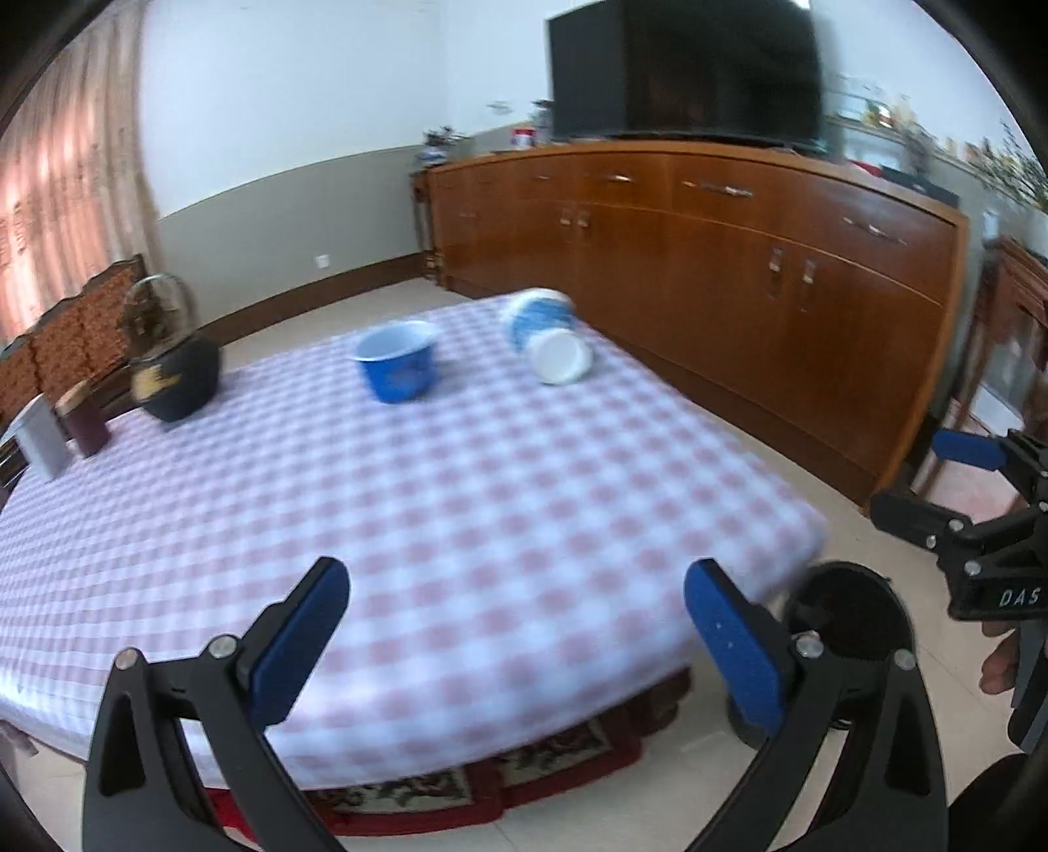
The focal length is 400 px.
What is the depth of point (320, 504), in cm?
25.7
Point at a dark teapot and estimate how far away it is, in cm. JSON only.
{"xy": [174, 381], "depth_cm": 35.2}
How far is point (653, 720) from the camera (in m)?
0.38
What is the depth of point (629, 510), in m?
0.23
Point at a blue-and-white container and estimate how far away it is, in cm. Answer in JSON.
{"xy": [547, 338], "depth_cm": 32.8}
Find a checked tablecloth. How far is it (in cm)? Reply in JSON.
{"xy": [459, 499], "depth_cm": 25.2}
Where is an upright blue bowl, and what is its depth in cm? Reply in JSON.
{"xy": [395, 361], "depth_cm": 32.3}
